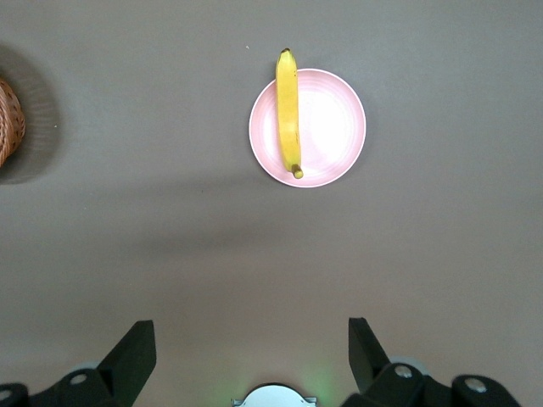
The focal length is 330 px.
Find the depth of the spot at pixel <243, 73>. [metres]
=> Around 0.555 m.
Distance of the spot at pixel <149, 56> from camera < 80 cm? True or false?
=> True.
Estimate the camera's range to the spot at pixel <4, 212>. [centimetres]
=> Around 63.3 cm.
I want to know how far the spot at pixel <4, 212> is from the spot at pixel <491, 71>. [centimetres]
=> Around 92.0 cm.
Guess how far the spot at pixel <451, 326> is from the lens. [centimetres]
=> Around 65.4 cm.
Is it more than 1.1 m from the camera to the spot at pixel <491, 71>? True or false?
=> False.
